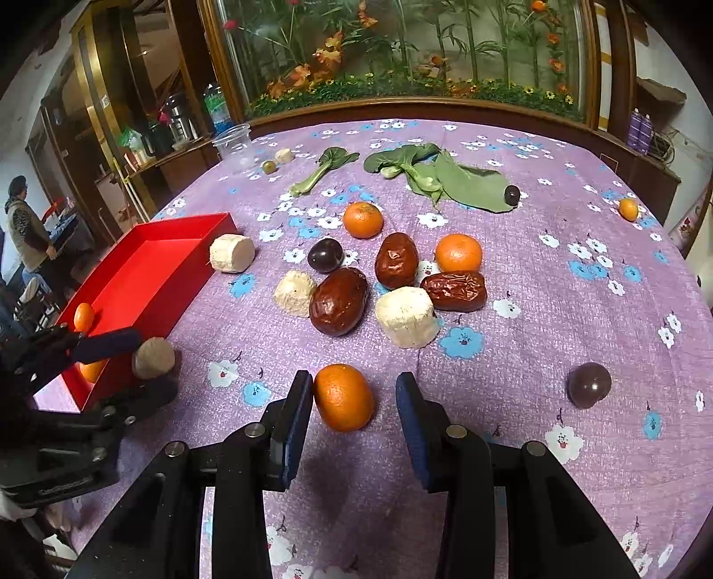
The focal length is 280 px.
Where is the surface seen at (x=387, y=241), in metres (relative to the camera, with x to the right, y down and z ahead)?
(0.024, -0.047, 0.189)

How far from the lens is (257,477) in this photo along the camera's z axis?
61 mm

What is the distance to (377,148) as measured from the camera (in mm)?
394

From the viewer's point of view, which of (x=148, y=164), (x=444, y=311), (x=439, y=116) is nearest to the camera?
(x=444, y=311)

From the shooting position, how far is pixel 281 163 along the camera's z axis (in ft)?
1.370

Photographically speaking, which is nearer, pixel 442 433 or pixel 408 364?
pixel 442 433

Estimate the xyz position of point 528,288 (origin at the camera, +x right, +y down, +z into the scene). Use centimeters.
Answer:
(12.9, -1.4, 17.1)

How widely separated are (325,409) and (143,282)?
0.291 metres

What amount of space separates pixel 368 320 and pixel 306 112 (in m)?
1.289

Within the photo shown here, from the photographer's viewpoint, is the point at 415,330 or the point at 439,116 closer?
the point at 415,330

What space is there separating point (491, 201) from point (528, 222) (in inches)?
1.85

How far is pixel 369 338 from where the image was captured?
6.57 inches

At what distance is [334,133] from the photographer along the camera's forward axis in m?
0.511

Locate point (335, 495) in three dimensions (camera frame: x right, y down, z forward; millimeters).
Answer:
(-8, 91, 109)

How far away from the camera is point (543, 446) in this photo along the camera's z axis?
62 mm

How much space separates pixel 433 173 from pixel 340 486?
12.30 inches

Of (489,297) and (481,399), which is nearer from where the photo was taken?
(481,399)

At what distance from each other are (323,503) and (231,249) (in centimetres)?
20.0

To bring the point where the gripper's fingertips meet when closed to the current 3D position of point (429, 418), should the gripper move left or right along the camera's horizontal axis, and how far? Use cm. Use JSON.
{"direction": "right", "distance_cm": 2.5}

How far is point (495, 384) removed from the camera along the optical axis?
134 millimetres

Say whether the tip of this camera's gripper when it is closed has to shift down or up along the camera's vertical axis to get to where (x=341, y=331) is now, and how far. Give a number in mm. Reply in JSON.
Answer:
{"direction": "up", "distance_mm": 23}

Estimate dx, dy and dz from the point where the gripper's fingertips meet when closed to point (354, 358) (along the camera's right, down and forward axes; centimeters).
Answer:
(0.0, -0.6, 3.0)

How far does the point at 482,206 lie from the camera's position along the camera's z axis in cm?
24.2

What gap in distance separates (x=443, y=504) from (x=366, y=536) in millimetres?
39

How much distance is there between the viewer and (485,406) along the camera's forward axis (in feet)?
0.416

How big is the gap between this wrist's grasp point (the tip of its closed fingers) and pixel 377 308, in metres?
0.047

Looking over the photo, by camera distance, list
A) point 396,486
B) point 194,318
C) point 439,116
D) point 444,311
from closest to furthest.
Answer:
point 396,486, point 444,311, point 194,318, point 439,116
